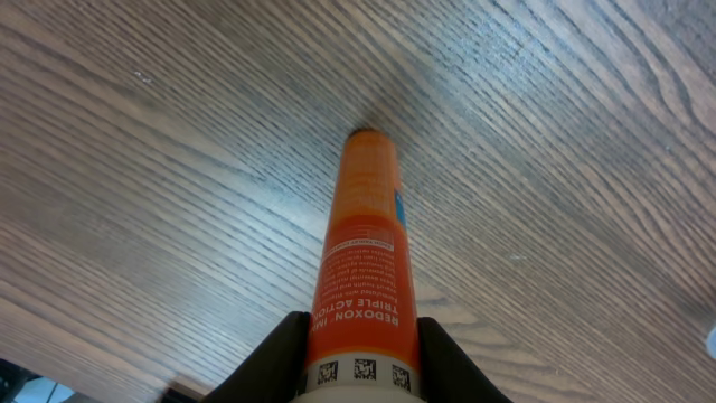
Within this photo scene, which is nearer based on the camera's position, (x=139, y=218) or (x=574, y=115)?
(x=574, y=115)

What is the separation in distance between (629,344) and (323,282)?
0.766 ft

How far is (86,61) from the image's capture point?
16.7 cm

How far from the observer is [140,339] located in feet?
0.843

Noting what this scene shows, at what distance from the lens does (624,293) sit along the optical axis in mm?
209

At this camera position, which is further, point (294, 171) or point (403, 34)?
point (294, 171)

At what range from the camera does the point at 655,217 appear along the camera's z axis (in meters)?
0.185

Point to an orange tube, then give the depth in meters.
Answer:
(364, 252), 0.096 meters

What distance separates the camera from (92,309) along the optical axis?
246mm

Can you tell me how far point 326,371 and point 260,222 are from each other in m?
0.143

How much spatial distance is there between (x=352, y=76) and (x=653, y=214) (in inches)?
6.58

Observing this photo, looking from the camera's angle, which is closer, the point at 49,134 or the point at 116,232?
the point at 49,134

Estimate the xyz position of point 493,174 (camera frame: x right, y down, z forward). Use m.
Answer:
(0.066, -0.014, 0.179)

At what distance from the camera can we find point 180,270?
223 mm

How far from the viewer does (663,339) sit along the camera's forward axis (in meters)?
0.223

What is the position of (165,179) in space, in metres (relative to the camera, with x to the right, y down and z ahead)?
(-0.104, -0.012, 0.194)

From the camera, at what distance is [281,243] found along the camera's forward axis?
0.683 feet

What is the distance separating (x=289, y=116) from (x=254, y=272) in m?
0.100
